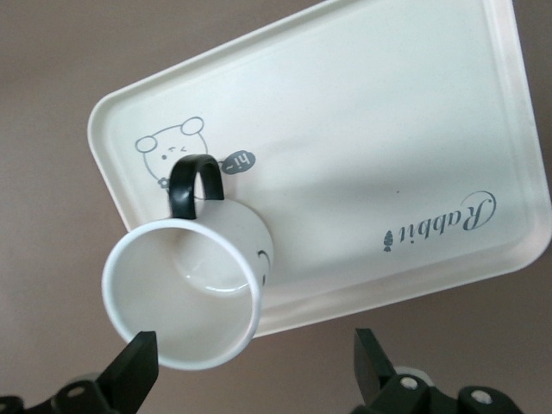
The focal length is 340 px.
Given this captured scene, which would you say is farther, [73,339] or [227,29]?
[73,339]

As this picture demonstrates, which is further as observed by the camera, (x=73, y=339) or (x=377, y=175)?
(x=73, y=339)

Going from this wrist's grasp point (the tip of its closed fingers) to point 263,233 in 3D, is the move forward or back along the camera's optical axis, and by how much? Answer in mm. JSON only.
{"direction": "forward", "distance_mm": 85}

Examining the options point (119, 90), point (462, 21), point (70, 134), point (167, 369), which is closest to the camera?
point (462, 21)

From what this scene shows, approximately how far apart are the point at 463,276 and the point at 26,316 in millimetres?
392

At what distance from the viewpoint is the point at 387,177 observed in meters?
0.25

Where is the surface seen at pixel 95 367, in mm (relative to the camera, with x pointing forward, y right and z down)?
(321, -178, 152)

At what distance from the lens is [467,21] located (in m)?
0.22

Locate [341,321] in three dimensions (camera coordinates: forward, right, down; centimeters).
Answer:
(28.2, 5.3, 9.3)

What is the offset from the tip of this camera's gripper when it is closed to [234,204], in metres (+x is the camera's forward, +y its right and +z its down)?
(0.087, -0.023, -0.067)

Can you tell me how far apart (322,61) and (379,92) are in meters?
0.05

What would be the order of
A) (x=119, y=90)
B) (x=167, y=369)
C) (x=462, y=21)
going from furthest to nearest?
(x=167, y=369)
(x=119, y=90)
(x=462, y=21)

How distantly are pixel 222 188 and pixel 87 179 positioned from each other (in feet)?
0.40

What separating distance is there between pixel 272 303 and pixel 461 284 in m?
0.15

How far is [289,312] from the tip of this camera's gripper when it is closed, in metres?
0.12

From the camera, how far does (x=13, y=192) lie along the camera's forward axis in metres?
0.29

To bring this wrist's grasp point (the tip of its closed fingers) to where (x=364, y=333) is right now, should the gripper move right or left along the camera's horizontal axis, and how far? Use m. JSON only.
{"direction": "right", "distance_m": 0.047}

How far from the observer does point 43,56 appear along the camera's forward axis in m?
0.26

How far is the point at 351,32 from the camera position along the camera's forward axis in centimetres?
22.9

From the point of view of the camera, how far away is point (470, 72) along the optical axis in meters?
0.23

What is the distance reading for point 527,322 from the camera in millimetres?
264

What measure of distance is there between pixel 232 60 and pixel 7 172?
217 mm

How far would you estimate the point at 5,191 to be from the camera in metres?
0.29

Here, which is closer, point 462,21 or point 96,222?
point 462,21

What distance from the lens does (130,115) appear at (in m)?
0.26

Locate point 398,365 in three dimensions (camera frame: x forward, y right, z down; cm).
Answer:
(28.5, 10.3, 13.2)

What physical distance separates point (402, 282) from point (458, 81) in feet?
0.51
